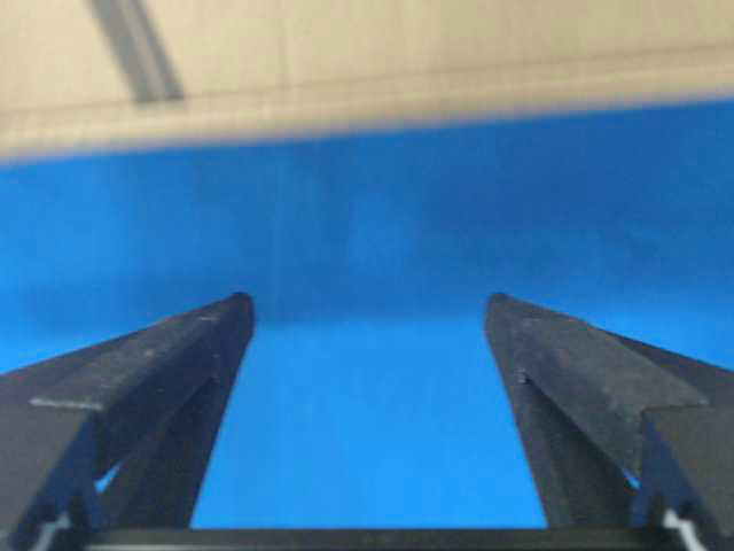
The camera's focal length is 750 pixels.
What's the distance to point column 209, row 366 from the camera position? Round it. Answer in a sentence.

Point column 209, row 366 sits about 14 cm away.

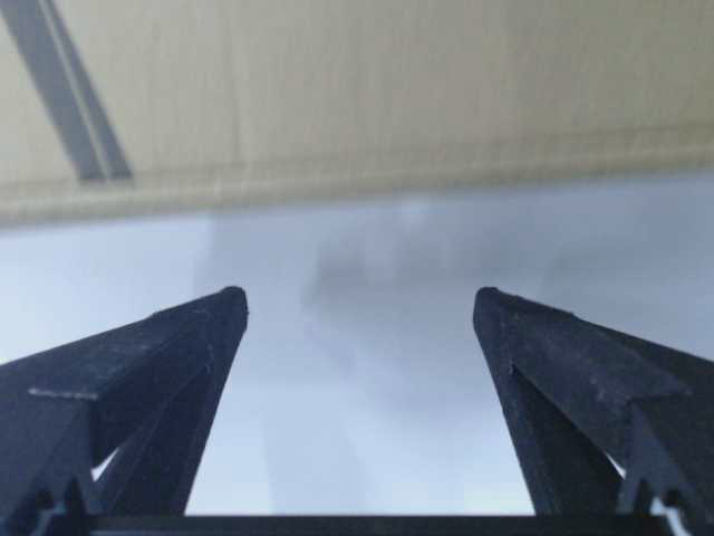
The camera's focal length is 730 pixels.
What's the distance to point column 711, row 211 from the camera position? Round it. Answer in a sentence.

Point column 711, row 211 sits about 20 cm away.

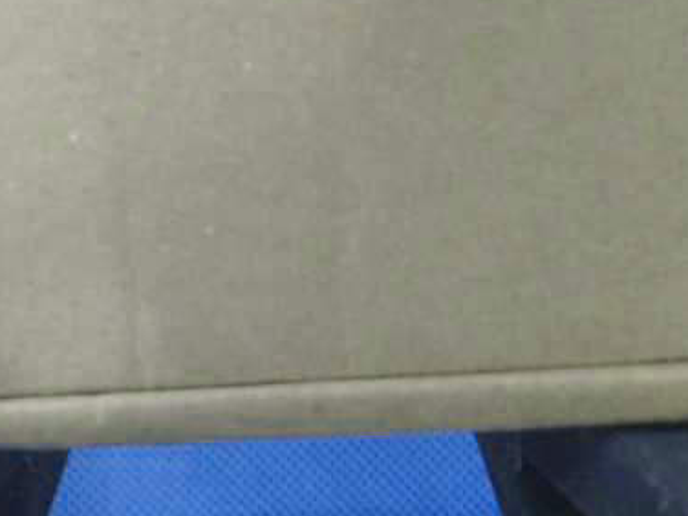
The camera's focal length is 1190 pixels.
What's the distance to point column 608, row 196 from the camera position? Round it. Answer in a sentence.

Point column 608, row 196 sits about 10 cm away.

